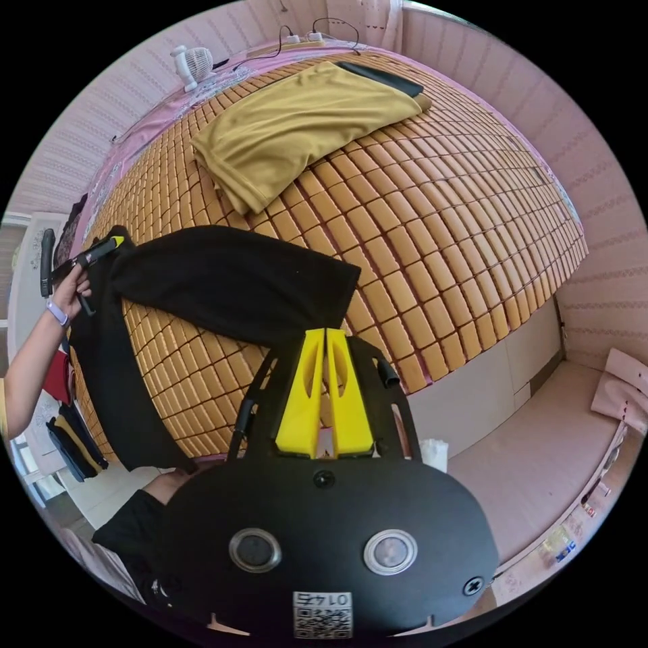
(1) How far from the camera would you say point (446, 241) is?
A. 4 inches
B. 17 inches
C. 8 inches
Solution: C
(2) Which sits closer to the camera, point (366, 472) or point (247, 228), in this frame?
A. point (247, 228)
B. point (366, 472)
Solution: B
(3) Where along the depth axis is point (232, 214), counting from the camera?
A. 5 inches
B. 2 inches
C. 10 inches
D. 20 inches
Solution: C
(4) Estimate depth: point (368, 293).
A. 18 inches
B. 4 inches
C. 9 inches
D. 2 inches
Solution: C
(5) Say the depth of point (325, 322).
A. 14 inches
B. 9 inches
Solution: B
(6) distance from camera to point (204, 223)?
A. 5 inches
B. 10 inches
Solution: B
